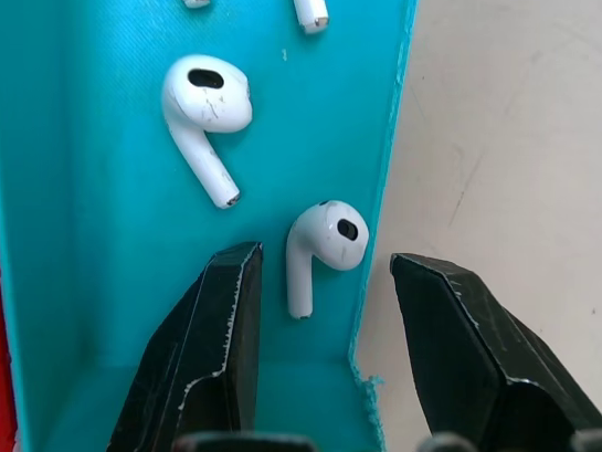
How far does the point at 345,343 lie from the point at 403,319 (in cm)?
1.8

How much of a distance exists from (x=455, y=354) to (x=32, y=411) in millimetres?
77

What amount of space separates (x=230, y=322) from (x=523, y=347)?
0.146ft

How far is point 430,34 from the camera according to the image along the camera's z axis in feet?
0.314

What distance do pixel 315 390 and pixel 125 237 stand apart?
0.058 metres

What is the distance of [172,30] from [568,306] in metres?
0.126

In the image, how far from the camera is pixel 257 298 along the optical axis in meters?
0.098

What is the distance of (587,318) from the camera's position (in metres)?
0.127

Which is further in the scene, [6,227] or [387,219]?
[387,219]

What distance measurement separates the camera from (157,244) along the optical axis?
0.329 feet

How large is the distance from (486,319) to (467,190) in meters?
0.047

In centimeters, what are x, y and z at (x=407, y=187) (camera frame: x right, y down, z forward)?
(2.5, -0.9, 10.3)

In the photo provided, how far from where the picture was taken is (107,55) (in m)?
0.089

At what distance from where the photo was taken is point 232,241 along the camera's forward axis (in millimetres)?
103

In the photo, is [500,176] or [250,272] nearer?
[250,272]

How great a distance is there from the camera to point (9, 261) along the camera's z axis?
0.071 metres

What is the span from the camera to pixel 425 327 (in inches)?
3.46

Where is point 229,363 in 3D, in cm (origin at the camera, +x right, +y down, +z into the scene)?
(-1.0, 1.9, 6.1)

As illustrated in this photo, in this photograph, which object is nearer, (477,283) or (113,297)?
(477,283)

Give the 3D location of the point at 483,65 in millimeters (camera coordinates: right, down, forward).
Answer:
(42, -37, 101)

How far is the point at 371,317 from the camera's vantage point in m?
0.111
